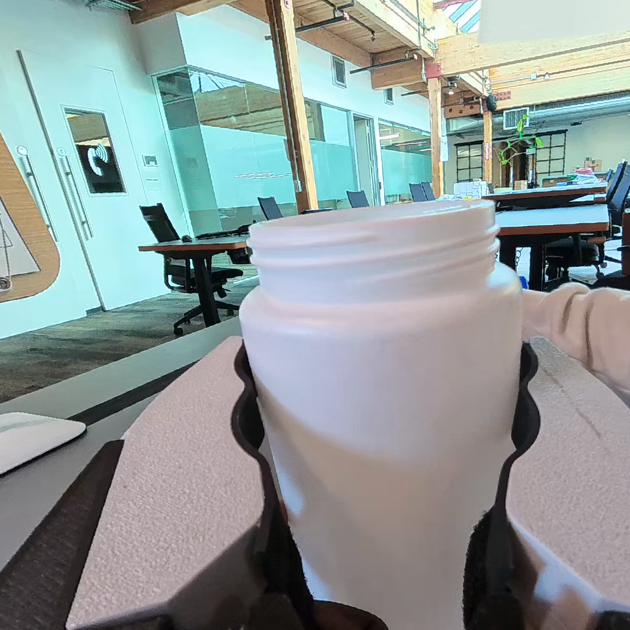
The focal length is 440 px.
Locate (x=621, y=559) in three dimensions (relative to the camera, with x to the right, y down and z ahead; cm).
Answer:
(4.5, 3.6, 5.4)

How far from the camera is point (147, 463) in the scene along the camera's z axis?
85 millimetres

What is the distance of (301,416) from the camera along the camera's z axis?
3.94 inches

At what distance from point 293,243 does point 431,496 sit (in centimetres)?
6.4

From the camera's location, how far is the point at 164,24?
217.88 inches

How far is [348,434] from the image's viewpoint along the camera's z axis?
9.5cm

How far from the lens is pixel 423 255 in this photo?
3.31 inches

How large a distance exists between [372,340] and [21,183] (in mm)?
572

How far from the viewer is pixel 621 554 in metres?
0.054

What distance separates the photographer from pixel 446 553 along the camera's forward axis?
10.1 cm

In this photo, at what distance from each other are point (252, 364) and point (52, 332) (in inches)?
195.84

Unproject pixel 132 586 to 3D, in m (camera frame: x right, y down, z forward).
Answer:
(-0.025, 0.039, 0.063)

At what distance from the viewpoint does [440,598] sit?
104 mm

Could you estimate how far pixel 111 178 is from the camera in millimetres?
5406

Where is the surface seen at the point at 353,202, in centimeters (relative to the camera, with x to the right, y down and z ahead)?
(50.7, -122.0, 519.6)
